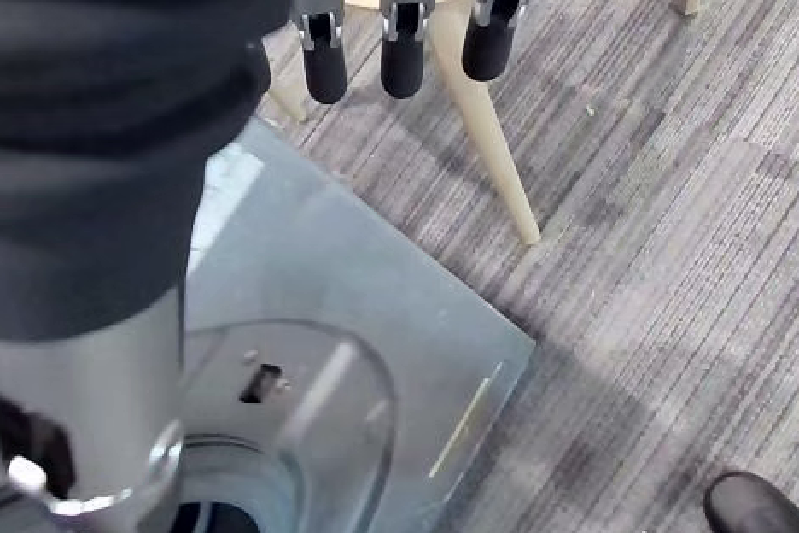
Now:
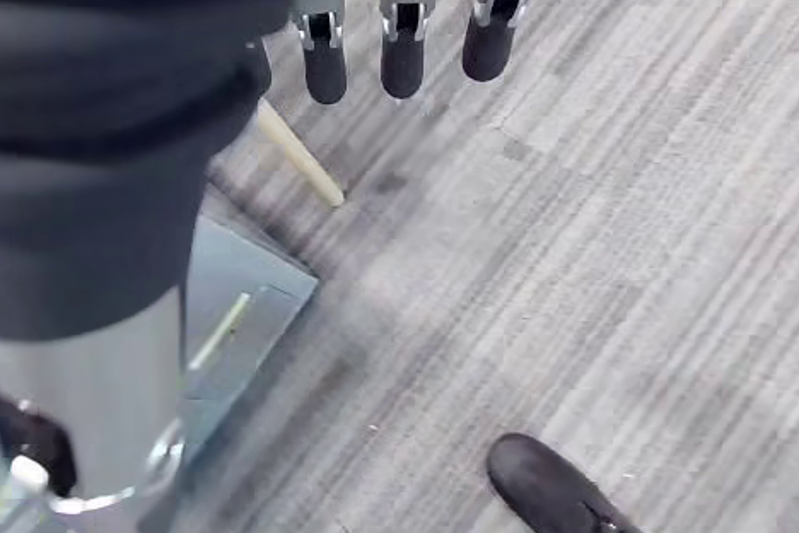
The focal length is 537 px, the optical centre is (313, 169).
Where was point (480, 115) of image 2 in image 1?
[715, 122]
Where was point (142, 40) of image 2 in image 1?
on the gripper
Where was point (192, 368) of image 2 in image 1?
[422, 474]
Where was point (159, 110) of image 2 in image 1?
on the gripper
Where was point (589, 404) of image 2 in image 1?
out of view
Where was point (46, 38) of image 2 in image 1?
on the gripper
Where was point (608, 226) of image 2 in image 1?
out of view
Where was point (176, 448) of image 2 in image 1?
on the gripper
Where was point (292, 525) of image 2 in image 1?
out of view
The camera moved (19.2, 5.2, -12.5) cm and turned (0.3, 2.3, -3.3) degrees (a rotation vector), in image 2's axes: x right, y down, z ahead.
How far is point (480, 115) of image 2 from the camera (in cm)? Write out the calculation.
In image 1: (715, 122)
Lens distortion: small
Corrected for the turn = (715, 122) rotated by (-0.3, -2.3, 3.3) degrees = (684, 148)
Parallax in x = 684 − 480 = 204 px
Pixels from centre = 684 − 313 = 371 px
Depth = (focal length × move right − pixels from centre × move ahead) / parallax = (537 × 19.2 − 371 × (-12.5)) / 204 = (10310.4 − (-4637.5)) / 204 = 14947.9 / 204 = 73.3 cm
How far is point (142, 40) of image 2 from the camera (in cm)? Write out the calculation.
In image 1: it moves with the camera, so can't triangulate
Depth by eye ≈ 5.3 cm
